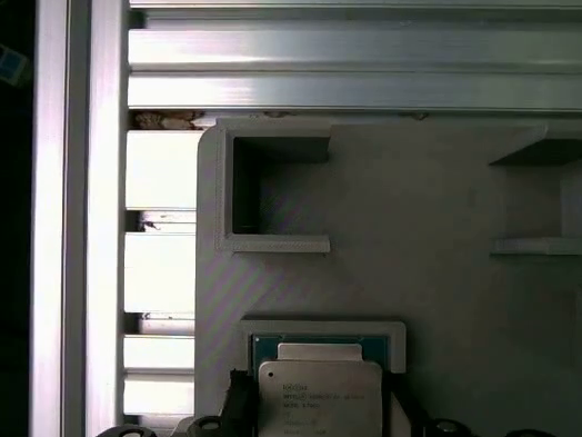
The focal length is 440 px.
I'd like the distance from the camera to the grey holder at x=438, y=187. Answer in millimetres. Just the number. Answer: 163
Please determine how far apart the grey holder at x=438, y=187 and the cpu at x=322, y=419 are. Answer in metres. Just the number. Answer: 0.092
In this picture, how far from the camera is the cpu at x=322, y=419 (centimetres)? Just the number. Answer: 14.3
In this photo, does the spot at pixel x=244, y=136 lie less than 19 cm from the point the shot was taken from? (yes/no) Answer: Yes
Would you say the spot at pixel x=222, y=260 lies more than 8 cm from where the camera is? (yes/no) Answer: Yes
